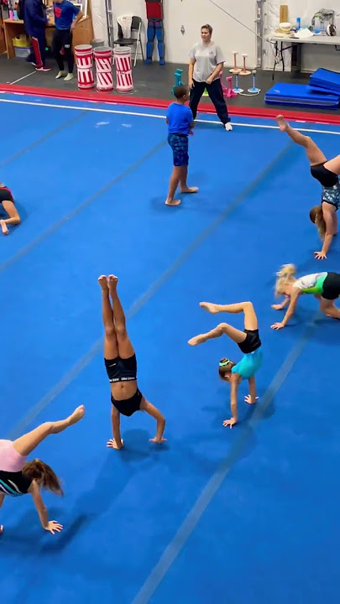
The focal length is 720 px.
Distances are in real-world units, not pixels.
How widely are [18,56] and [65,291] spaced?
368 inches

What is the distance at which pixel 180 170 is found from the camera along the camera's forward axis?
912 cm

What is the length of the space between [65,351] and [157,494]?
200 centimetres

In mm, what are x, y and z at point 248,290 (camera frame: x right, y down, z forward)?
(835, -121, 7672)

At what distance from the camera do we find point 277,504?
5383 millimetres

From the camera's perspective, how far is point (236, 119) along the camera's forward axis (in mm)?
11703

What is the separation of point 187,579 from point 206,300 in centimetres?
327

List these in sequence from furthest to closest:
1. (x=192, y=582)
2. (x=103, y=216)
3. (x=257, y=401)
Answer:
(x=103, y=216), (x=257, y=401), (x=192, y=582)

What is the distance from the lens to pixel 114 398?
550 cm

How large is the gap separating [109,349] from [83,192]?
193 inches

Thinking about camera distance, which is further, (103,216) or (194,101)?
(194,101)

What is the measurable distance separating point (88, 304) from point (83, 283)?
42 centimetres

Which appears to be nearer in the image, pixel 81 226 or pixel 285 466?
pixel 285 466

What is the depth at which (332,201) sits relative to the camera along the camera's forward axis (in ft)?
26.0

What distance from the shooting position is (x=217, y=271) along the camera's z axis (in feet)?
26.3

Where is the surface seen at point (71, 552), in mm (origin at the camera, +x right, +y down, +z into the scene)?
(-705, 1799, 5148)

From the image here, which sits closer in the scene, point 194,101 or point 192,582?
point 192,582

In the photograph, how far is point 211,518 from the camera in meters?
5.31

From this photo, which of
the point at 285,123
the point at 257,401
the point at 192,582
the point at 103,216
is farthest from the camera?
the point at 103,216

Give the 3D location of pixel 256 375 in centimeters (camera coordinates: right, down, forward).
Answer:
(80, 68, 660)

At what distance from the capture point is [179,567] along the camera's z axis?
196 inches

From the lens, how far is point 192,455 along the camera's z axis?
5.83 metres

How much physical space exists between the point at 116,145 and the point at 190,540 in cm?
729
